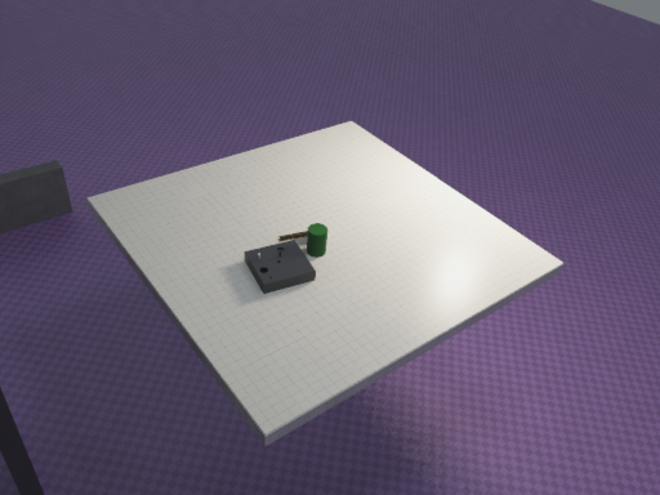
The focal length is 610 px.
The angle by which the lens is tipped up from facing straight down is 51°.
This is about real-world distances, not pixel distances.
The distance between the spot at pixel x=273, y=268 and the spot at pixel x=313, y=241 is 10.3 cm.
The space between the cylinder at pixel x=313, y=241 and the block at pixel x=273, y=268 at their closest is 2.0 cm.
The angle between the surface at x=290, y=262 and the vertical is 90°.
